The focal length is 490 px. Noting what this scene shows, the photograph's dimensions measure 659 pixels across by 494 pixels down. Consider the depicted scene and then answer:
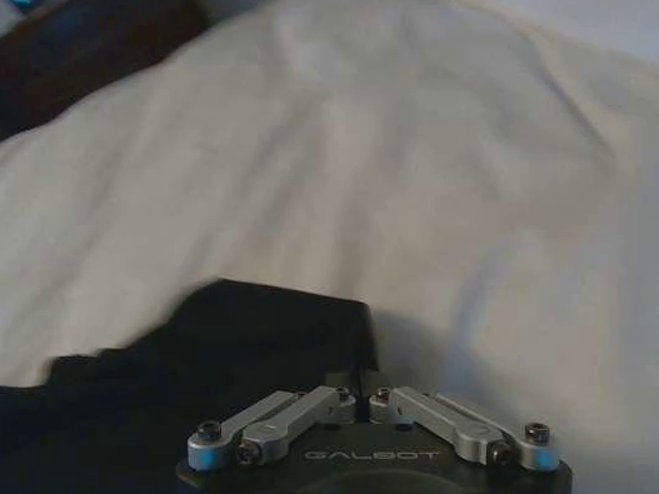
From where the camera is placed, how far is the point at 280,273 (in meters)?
0.361

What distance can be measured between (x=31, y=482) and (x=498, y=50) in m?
0.511

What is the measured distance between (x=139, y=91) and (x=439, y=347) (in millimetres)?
1019

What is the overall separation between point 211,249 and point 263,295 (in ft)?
0.403

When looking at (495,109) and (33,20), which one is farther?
(33,20)

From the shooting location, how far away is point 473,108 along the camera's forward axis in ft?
1.327

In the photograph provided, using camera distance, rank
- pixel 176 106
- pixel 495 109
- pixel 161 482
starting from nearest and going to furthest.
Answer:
pixel 161 482, pixel 495 109, pixel 176 106

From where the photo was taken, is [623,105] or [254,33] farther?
[254,33]

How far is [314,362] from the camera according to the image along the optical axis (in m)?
0.263

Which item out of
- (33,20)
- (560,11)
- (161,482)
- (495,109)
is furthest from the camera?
(33,20)

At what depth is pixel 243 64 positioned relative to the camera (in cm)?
85.1

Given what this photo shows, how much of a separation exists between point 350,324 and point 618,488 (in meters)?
0.142

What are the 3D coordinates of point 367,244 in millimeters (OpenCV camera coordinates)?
(26, -1, 340)

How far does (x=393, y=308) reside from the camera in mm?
282

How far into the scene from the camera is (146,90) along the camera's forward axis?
1.041 meters

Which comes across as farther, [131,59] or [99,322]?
[131,59]

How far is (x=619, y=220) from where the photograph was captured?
235mm

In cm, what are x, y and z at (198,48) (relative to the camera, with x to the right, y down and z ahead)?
(-30.3, -45.9, 115.1)

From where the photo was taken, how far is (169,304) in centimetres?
37.9

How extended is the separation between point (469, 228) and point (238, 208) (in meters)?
0.219

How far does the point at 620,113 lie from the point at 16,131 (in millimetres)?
3230

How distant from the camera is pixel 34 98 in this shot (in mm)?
2597

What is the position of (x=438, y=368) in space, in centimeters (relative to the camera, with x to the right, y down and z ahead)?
(5.4, 6.0, 23.9)
